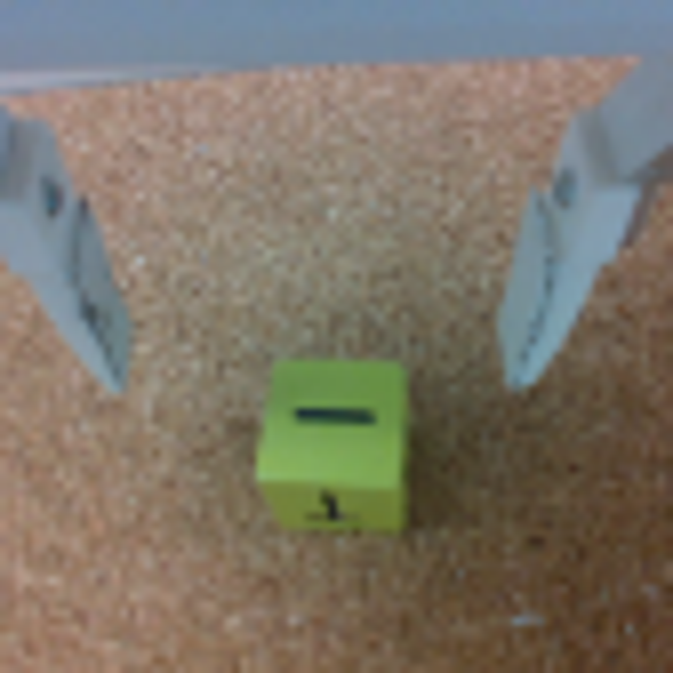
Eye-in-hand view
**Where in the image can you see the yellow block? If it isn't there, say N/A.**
332,452

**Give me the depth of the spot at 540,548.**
~21.8 centimetres

